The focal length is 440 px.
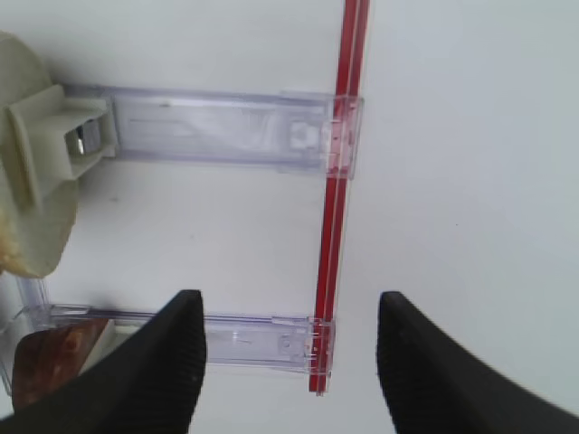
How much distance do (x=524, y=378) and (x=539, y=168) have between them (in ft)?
0.455

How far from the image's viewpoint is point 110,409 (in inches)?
2.64

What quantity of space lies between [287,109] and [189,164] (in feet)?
0.177

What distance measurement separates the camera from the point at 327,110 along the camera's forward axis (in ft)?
0.649

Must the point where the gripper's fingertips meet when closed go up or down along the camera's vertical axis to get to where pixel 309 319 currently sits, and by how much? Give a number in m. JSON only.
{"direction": "down", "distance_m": 0.034}

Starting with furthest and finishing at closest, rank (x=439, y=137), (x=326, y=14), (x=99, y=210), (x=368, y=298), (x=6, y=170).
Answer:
(x=368, y=298) > (x=99, y=210) > (x=439, y=137) > (x=326, y=14) > (x=6, y=170)

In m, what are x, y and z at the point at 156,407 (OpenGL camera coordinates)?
(-0.025, -0.038, -0.083)

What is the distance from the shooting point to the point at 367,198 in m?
0.217

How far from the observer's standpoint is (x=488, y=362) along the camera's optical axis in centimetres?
26.3

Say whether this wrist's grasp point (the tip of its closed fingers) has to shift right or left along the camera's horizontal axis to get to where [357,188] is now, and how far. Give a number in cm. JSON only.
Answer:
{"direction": "right", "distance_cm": 3.2}

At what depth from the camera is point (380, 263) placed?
0.769 feet

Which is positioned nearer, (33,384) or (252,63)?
(252,63)

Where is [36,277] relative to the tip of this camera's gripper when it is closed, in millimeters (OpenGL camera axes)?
(-90, 7, -38)

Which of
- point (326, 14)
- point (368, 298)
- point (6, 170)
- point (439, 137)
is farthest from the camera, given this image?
point (368, 298)

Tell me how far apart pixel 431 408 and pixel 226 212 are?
0.158 m

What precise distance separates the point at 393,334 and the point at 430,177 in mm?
124

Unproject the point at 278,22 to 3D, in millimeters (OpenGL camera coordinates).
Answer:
(-6, 74, -182)

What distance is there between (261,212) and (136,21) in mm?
101

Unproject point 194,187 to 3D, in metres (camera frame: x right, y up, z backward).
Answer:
(-0.048, 0.008, -0.217)

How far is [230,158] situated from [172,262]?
70 millimetres

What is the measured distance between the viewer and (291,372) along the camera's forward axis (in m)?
0.272

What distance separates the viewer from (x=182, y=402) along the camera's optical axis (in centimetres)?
9.9

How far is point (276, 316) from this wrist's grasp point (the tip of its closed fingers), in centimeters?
13.7

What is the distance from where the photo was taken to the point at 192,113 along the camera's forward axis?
0.657 feet

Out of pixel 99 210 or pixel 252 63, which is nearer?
pixel 252 63

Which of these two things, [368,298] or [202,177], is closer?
[202,177]

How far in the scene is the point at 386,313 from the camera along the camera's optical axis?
0.107m
